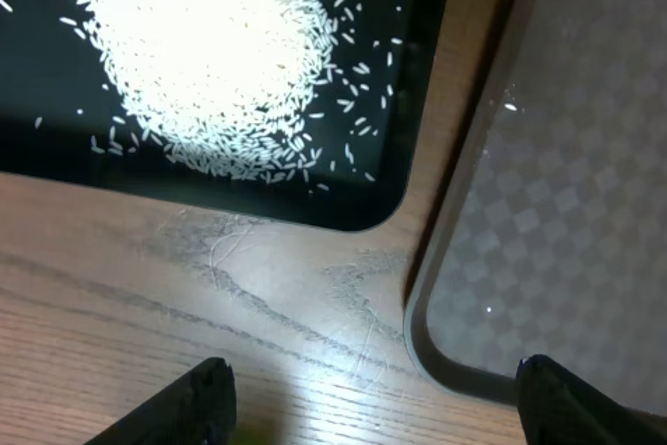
1. how far away is the black tray at (44, 80) from the camera in this shot
[A] 90.4 cm [B] 10.7 cm [C] 21.9 cm [D] 44.4 cm
C
2. In the wrist cam view, is the black tray at (44, 80) up or down from where the gripper points, and by how much?
[A] 3.7 cm up [B] 3.7 cm down
A
